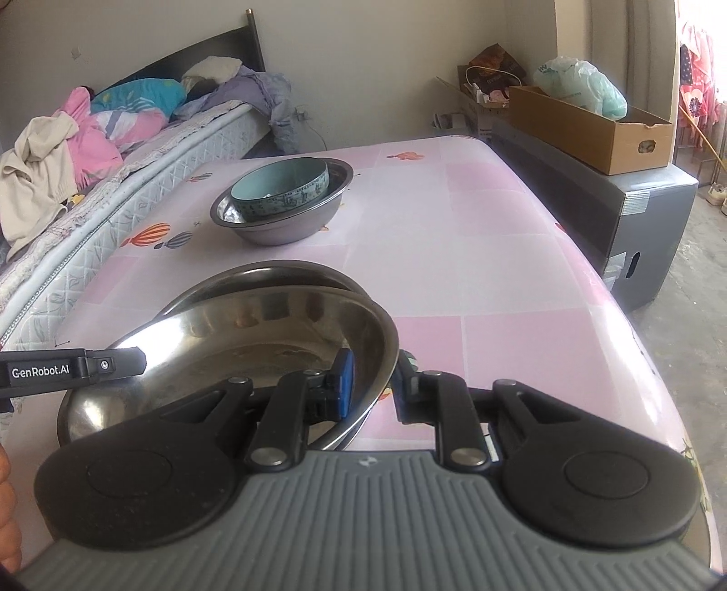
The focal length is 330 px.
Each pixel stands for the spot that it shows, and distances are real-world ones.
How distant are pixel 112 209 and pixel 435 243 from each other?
0.782 m

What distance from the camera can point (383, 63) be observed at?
5.056 feet

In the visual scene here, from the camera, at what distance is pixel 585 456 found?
4.8 cm

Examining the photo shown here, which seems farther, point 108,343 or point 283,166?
point 283,166

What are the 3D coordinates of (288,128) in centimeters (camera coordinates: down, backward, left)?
(-77.1, -161.7, 41.1)

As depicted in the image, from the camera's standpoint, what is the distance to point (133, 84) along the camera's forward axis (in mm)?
1203

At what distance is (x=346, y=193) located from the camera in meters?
0.431

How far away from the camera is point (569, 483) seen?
4.3 cm

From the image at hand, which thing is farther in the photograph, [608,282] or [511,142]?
[511,142]

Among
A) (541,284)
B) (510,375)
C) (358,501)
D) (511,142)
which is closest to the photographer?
(358,501)

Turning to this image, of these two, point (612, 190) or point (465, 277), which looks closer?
point (465, 277)

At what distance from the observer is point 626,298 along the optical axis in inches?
27.76

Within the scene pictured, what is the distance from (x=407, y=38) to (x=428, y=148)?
4.528ft

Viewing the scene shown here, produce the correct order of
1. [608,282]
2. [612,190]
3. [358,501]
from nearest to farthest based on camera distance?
[358,501]
[612,190]
[608,282]

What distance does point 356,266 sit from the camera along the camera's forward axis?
1.009ft

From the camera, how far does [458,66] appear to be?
1.511 meters

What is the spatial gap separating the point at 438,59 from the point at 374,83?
14.71 inches

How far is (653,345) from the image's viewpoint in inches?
25.81

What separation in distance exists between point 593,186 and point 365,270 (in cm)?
58.6

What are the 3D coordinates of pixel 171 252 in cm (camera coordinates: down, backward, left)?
(-3.3, -39.3, 25.8)

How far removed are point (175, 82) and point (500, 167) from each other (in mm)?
1654

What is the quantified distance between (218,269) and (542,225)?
344 millimetres

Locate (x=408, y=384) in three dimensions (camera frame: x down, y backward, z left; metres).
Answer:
(0.033, -0.099, -0.013)
